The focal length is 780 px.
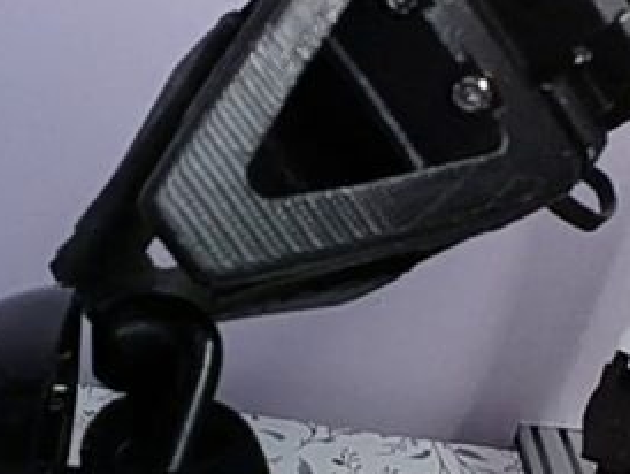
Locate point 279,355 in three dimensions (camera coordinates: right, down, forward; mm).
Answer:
(-33, 114, 749)

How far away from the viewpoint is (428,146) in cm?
13.7

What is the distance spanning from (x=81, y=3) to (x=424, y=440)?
0.514 metres

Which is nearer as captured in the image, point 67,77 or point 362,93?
point 362,93

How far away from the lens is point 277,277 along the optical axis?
10.6 cm

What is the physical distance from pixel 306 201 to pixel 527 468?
0.617m

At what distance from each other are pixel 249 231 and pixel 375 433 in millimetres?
685

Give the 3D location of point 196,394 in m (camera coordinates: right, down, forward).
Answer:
(-0.015, 0.020, 0.096)

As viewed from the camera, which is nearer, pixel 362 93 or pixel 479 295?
pixel 362 93

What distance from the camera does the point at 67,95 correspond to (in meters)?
0.715

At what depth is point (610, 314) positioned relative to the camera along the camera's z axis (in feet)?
2.341

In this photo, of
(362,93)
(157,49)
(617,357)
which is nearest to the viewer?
(362,93)

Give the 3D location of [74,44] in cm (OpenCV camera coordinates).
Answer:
(-22.4, -18.4, 70.4)

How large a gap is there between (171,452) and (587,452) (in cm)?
47.0

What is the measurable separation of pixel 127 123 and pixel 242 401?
0.961 ft

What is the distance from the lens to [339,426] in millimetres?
758

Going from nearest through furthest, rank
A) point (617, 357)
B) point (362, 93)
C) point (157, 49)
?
point (362, 93)
point (617, 357)
point (157, 49)

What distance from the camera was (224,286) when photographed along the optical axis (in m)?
0.100

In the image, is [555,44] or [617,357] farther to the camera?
[617,357]

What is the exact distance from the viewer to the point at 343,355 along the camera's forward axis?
0.744m

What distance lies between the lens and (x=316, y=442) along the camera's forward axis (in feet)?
2.201

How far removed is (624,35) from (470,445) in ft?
1.967

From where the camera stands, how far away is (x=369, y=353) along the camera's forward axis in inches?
29.16
